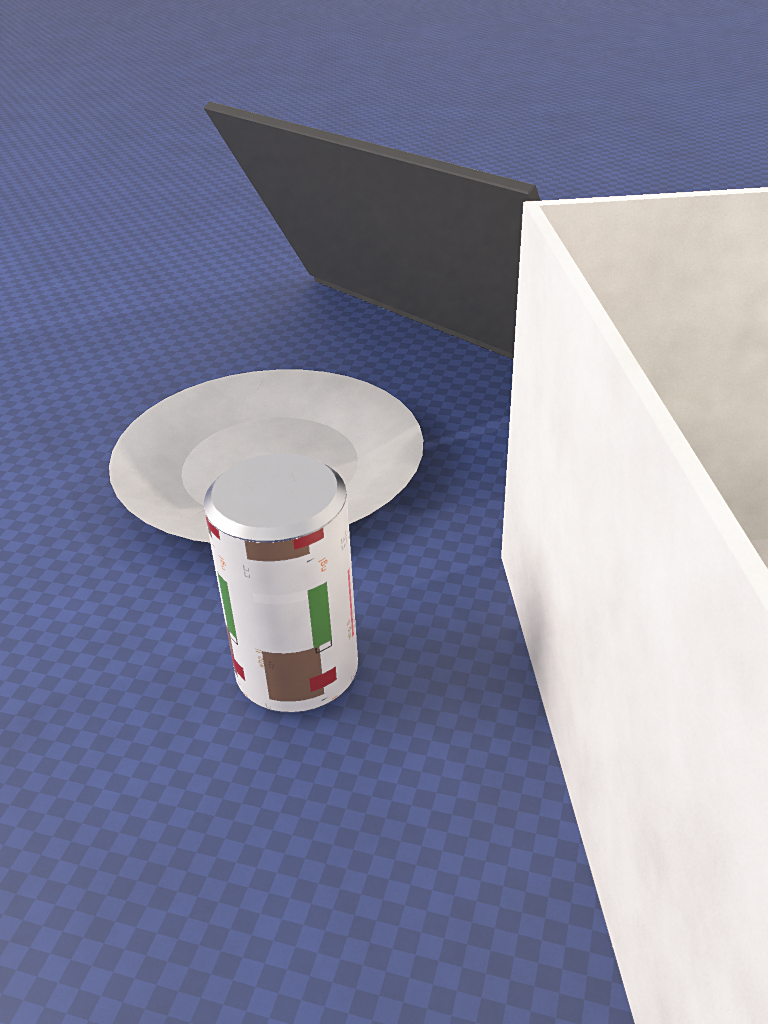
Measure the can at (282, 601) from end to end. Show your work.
True size ~ 13.2 cm
Opposite edges: (271, 454), (291, 712)
Size in the image = sqrt((291 - 271)**2 + (712 - 454)**2) = 259 px
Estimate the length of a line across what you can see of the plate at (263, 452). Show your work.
True size ~ 21.4 cm
Opposite edges: (109, 472), (420, 432)
Size in the image = sqrt((420 - 109)**2 + (472 - 432)**2) = 314 px
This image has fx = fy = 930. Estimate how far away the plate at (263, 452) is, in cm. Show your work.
Distance = focal length * true size / size in the image = 930 * 21.4 / 314 = 63.4 cm
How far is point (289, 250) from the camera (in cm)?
97.1
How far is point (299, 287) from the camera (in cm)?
89.6
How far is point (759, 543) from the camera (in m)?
0.57
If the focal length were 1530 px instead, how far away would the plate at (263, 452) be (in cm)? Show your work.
Distance = focal length * true size / size in the image = 1530 * 21.4 / 314 = 104.3 cm
